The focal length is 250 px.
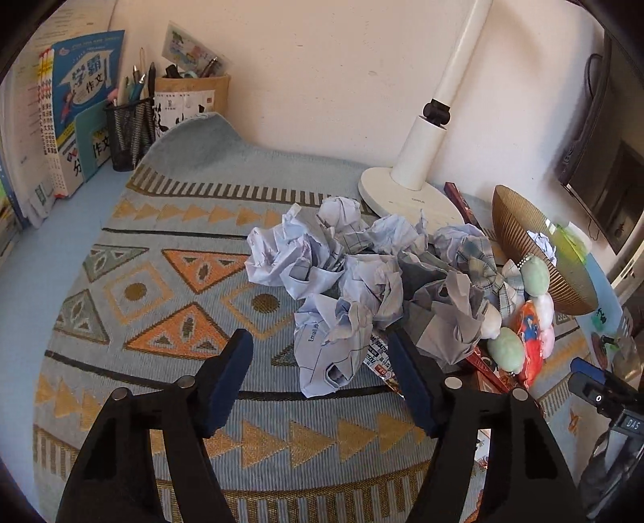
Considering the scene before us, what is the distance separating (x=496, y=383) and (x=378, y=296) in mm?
123

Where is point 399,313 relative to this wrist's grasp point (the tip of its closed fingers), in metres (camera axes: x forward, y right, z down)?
(0.013, 0.049, -0.008)

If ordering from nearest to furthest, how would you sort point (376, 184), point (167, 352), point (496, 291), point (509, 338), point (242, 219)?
1. point (167, 352)
2. point (509, 338)
3. point (496, 291)
4. point (242, 219)
5. point (376, 184)

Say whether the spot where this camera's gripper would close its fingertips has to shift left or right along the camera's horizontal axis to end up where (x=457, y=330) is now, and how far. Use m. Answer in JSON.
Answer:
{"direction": "right", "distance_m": 0.074}

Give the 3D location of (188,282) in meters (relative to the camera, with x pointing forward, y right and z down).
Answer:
(0.161, -0.094, 0.009)

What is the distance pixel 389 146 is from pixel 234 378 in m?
0.372

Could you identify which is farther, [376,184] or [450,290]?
[376,184]

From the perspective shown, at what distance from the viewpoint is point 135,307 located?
13.5cm

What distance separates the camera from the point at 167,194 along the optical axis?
0.718 ft

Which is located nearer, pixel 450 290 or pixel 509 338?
pixel 450 290

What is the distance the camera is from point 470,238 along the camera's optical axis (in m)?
0.202

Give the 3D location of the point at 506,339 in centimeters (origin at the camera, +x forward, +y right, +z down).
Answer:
(14.7, 14.6, 5.5)

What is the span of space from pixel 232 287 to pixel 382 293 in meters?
0.102

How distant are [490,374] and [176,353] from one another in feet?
0.714

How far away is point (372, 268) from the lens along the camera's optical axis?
0.460ft

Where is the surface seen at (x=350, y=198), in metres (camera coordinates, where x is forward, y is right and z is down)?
(0.285, 0.037, -0.084)

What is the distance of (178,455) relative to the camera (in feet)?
0.133

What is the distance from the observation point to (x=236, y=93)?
25.9 centimetres

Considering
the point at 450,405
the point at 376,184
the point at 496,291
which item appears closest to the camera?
the point at 450,405

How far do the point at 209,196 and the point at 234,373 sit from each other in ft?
0.665

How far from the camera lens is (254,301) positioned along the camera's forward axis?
6.50 inches

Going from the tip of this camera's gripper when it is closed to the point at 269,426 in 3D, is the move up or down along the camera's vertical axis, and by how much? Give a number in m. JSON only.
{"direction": "down", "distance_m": 0.051}

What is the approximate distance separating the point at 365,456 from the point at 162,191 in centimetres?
29.5

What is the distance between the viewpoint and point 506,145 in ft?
1.059

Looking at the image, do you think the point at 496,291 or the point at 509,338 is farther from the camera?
the point at 496,291

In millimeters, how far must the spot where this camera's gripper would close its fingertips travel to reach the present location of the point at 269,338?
38

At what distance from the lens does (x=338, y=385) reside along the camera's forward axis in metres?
0.115
